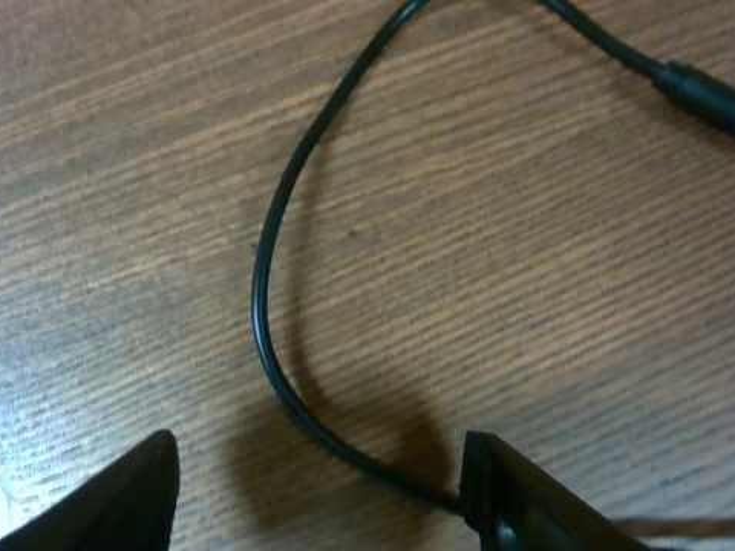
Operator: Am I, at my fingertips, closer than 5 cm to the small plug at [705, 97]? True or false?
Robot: False.
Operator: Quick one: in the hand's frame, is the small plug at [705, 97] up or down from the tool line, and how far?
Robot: 6.1 cm up.
